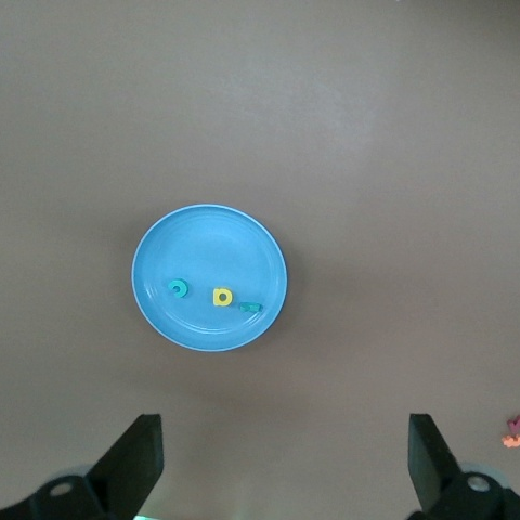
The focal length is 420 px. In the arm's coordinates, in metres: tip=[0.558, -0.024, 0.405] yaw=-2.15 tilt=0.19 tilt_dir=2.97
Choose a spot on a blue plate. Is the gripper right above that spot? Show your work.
Blue plate: pixel (205, 248)
Where the gripper would land: (281, 231)
Error right in the picture: about -0.101 m
Error up in the picture: about -0.019 m
Picture right, in the arm's axes = (cos(yaw), sin(yaw)) = (cos(-2.15), sin(-2.15)) = (-0.547, -0.837)
Picture up, in the arm's axes = (-sin(yaw), cos(yaw)) = (0.837, -0.547)
Move = error right * picture right + error up * picture up = -0.101 * (-0.547, -0.837) + (-0.019) * (0.837, -0.547) = (0.039, 0.095) m
Goal = tip + move = (0.558, -0.024) + (0.039, 0.095) = (0.597, 0.071) m
Length of the move = sqrt(0.039^2 + 0.095^2) = 0.103 m
Lined up (within 0.02 m)? 0.103 >= 0.02, so no
